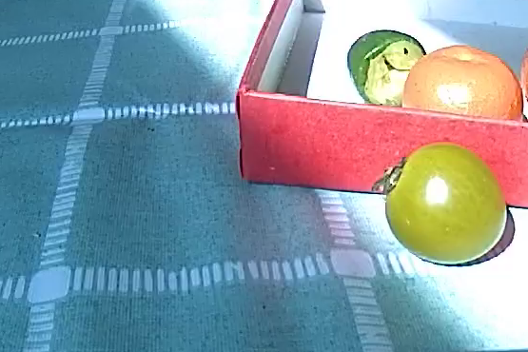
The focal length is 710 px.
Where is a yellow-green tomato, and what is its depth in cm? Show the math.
Location: (444, 207)
Edges: (405, 159), (485, 252)
Span in the image = √((485 − 405)² + (252 − 159)²) = 123 px
Actual span ≈ 3.5 cm
Distance = focal length × actual span / span in the image = 710 × 3.5 / 123 = 20.2 cm
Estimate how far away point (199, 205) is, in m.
0.231
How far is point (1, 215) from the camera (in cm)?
22.5
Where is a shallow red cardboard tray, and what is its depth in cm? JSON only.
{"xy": [312, 143], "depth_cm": 22.5}
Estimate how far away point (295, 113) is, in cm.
21.8
